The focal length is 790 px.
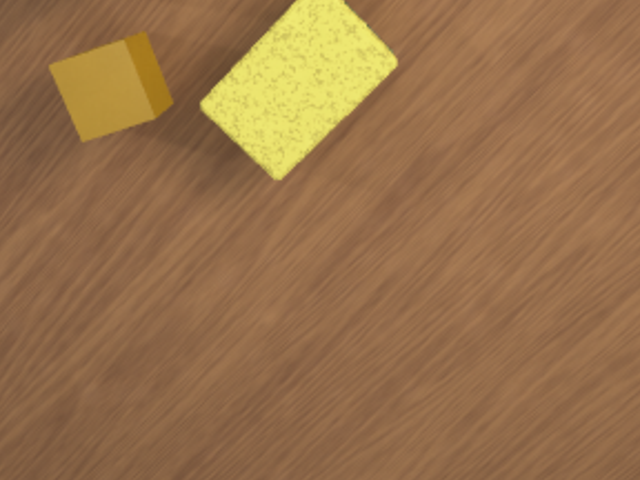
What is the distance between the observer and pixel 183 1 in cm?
40.2

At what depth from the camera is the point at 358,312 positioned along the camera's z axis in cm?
45.8

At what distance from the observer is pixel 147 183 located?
1.433 feet

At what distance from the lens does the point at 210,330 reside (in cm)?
46.7

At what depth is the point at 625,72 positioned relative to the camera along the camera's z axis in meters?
0.403

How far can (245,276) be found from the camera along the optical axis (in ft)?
1.488

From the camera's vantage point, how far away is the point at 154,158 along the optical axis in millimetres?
432

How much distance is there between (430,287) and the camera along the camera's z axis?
450 mm
